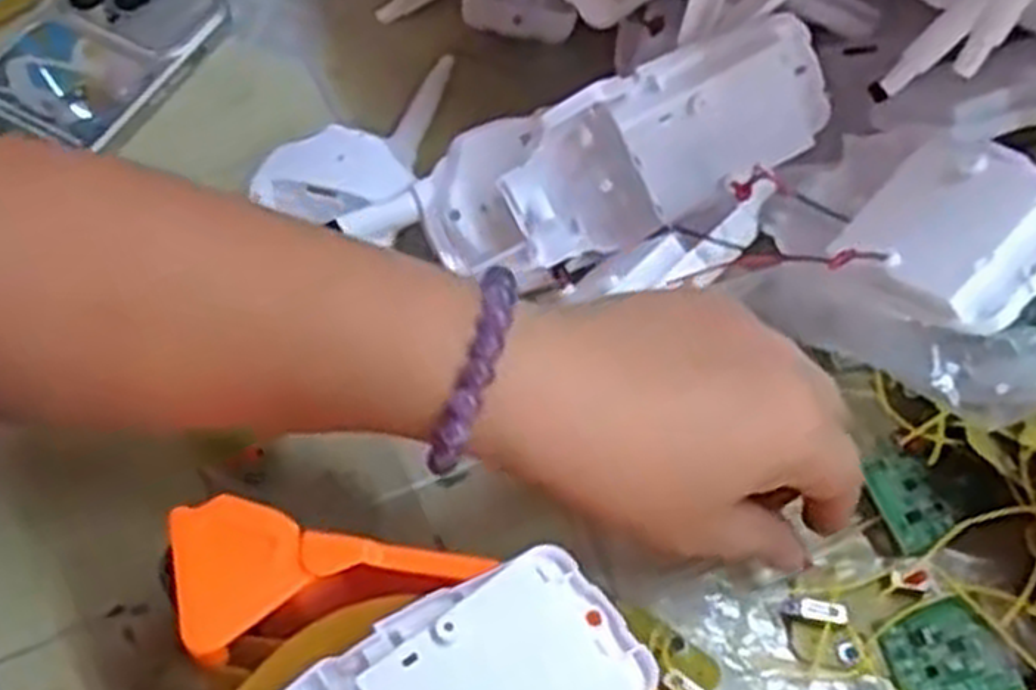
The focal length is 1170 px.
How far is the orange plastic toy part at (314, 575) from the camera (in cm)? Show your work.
Opposite edges: (201, 668), (492, 560)
Physical size ≈ 8.7 cm
Size in pixels = √((492 - 201)² + (668 - 560)²) = 310 px
Distance from the camera = focal length · physical size / size in pixels = 1170 · 8.7 / 310 = 32.8 cm
